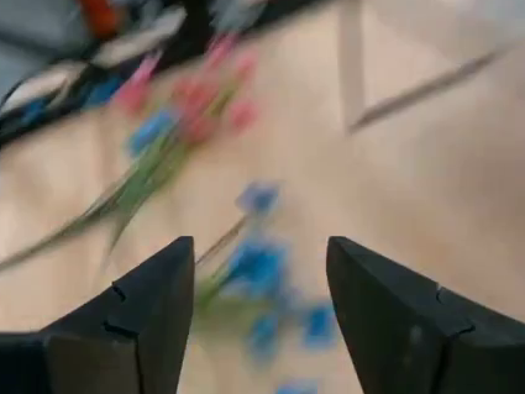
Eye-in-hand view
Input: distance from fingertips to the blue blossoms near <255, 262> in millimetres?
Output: 211 millimeters
